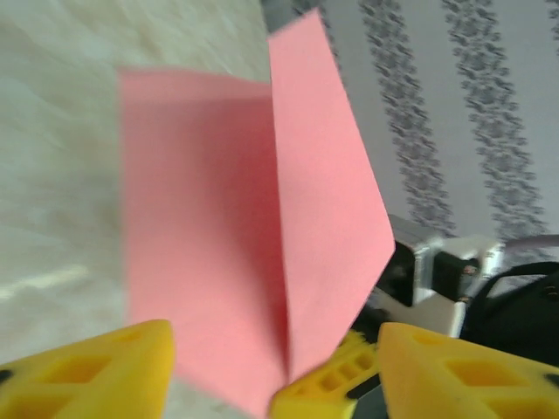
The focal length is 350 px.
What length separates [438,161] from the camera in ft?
2.098

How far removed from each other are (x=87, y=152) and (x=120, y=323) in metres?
0.152

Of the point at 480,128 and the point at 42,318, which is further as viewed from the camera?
the point at 480,128

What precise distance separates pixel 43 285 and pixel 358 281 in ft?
0.756

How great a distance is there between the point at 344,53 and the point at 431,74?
0.568ft

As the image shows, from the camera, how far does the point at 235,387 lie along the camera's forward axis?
0.146 m

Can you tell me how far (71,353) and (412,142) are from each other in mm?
678

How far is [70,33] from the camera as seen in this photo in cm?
30.6

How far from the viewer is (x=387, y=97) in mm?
661

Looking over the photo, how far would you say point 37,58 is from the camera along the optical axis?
0.277 metres

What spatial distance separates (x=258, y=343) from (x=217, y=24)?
0.517m

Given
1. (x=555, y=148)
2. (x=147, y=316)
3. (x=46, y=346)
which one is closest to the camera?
(x=147, y=316)

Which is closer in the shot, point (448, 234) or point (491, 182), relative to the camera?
point (491, 182)

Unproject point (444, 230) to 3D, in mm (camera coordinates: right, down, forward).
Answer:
(325, 35, 652)

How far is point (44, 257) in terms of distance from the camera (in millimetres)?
253

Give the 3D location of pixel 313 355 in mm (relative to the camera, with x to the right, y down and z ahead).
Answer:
(18, 66, 157)

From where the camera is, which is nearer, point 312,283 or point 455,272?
point 312,283

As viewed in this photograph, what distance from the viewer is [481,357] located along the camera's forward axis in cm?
7.0

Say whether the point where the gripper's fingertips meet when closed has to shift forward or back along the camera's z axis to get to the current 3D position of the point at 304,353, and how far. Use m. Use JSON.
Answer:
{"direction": "forward", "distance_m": 0.059}

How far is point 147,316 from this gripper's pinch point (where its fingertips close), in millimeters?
65

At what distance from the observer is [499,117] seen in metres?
0.584

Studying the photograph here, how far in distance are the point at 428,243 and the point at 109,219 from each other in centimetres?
26.1

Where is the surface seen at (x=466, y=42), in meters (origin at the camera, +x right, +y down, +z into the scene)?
(0.335, -0.295, 0.589)

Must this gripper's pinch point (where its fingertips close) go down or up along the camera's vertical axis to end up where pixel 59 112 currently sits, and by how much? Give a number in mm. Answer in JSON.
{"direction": "up", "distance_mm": 118}

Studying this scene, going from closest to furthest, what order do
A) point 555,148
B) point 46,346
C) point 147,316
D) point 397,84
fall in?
point 147,316 → point 46,346 → point 555,148 → point 397,84

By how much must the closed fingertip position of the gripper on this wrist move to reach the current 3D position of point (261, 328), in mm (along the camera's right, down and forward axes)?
(-6, 16, 54)

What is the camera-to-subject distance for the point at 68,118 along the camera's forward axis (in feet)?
0.951
